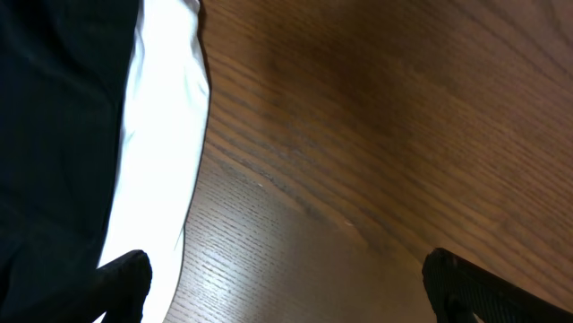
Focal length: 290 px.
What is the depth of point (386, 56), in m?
0.229
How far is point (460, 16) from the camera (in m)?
0.228
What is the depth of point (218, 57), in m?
0.226
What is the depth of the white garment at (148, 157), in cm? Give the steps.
Actual size: about 5.9 cm
Edge pixels: (120, 153), (198, 165)
Size in the image = sqrt((198 - 120)^2 + (165 - 153)^2) = 79 px
Depth = focal length * actual size / size in the image = 290 * 5.9 / 79 = 21.7 cm
